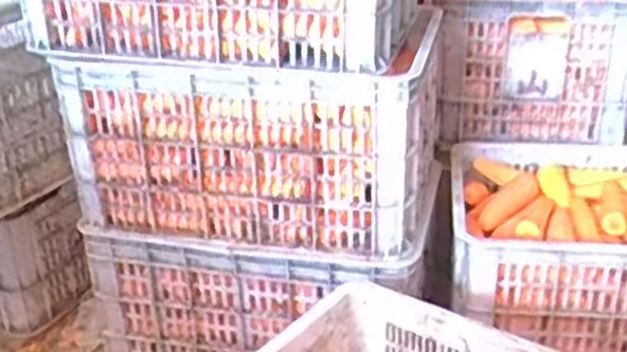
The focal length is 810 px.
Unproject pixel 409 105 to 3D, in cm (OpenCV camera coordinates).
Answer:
(12.0, -8.9, 101.4)

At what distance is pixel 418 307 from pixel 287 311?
255mm

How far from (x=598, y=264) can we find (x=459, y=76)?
1.355 ft

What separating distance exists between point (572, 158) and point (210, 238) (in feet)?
2.23

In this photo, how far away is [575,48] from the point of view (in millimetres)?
1306

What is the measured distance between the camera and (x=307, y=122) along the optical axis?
105.3cm

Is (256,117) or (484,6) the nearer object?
(256,117)

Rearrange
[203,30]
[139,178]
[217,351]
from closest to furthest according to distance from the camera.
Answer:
[203,30] < [139,178] < [217,351]

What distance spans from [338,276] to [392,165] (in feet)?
0.63

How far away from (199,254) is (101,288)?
0.655 ft

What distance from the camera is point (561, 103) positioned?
4.569ft

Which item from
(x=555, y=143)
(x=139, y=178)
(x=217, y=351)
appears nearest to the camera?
(x=139, y=178)

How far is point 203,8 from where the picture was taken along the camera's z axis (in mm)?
1015

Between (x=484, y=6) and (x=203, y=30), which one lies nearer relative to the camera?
(x=203, y=30)

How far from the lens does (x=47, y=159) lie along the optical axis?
51.56 inches

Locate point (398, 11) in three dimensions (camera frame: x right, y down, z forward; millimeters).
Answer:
(112, -217, 1066)

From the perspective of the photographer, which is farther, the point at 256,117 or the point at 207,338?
the point at 207,338

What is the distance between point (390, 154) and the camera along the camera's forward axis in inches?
41.20

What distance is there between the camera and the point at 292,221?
1.13 metres

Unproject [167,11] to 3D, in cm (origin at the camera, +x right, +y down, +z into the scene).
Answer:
(-18.5, -21.0, 102.9)

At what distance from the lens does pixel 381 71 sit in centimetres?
100.1

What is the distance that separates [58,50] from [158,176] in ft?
0.72

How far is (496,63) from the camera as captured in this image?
1.36m
